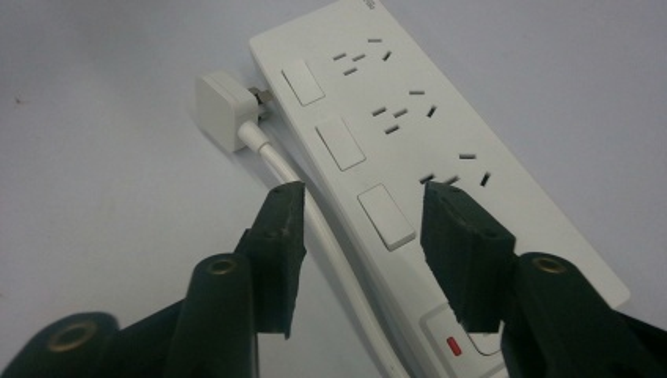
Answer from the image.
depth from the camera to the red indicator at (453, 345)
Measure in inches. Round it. 5
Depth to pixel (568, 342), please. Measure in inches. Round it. 2
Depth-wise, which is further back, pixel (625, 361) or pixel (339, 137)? pixel (339, 137)
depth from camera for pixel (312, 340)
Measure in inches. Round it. 6
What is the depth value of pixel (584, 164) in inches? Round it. 7
